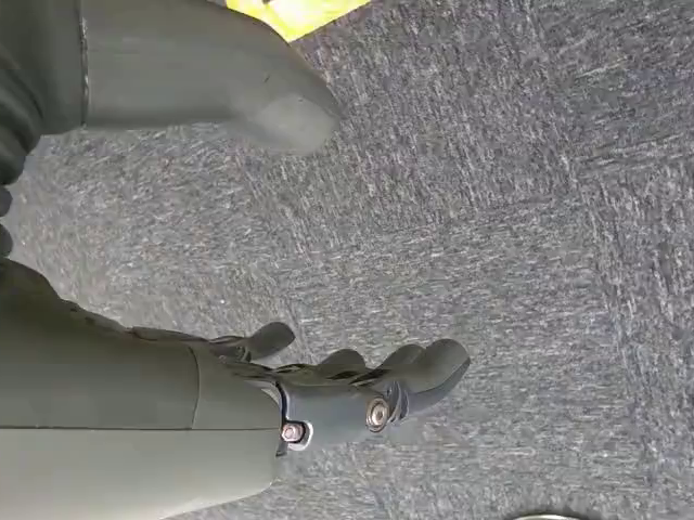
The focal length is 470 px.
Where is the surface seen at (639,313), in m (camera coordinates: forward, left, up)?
(0.633, -0.394, -0.073)

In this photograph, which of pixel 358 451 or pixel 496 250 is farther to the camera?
pixel 358 451

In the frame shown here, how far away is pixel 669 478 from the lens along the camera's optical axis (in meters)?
0.711

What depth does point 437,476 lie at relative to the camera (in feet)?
2.992

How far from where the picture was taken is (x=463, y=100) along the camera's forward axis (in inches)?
24.36

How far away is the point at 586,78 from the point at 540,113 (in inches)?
2.38

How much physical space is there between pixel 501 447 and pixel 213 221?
26.27 inches

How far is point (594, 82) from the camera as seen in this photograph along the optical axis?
55.0cm

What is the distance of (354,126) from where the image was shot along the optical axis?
698 millimetres

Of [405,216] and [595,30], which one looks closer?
[595,30]

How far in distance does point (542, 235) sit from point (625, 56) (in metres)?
0.232

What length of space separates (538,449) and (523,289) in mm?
301

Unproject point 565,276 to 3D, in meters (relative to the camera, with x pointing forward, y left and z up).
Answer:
(0.655, -0.303, -0.024)

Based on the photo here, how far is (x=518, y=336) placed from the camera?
72.0 cm

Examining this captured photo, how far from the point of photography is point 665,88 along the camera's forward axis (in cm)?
52.4

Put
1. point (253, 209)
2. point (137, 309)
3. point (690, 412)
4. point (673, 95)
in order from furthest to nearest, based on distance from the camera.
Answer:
1. point (137, 309)
2. point (253, 209)
3. point (690, 412)
4. point (673, 95)

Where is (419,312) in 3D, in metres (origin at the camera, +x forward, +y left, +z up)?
(0.779, -0.119, -0.087)

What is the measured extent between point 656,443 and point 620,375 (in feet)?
0.416

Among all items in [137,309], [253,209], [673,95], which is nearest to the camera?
[673,95]

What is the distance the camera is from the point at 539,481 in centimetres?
81.4

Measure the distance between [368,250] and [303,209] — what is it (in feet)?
0.431

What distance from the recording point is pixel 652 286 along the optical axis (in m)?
0.614

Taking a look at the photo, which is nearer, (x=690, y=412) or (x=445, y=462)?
(x=690, y=412)
